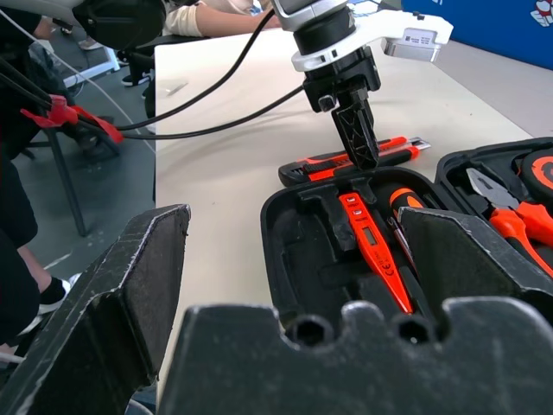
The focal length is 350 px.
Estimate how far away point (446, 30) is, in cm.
24.9
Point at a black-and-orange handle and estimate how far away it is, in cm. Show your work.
Location: (373, 246)
Endpoints: (364, 260), (388, 249)
Size in the image = √((388 - 364)² + (260 - 249)²) = 26 px
True size ≈ 1.8 cm
Depth = focal length × true size / size in the image = 350 × 1.8 / 26 = 24.2 cm
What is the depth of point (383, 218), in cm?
26.5
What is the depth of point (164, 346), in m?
0.075
